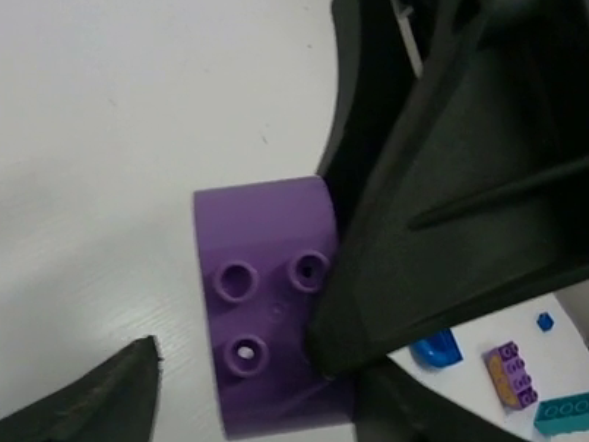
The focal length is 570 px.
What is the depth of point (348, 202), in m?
0.170
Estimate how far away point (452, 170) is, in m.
0.127
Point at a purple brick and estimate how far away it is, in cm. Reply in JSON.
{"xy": [265, 236], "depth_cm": 12.7}
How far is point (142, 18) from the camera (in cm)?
47.0
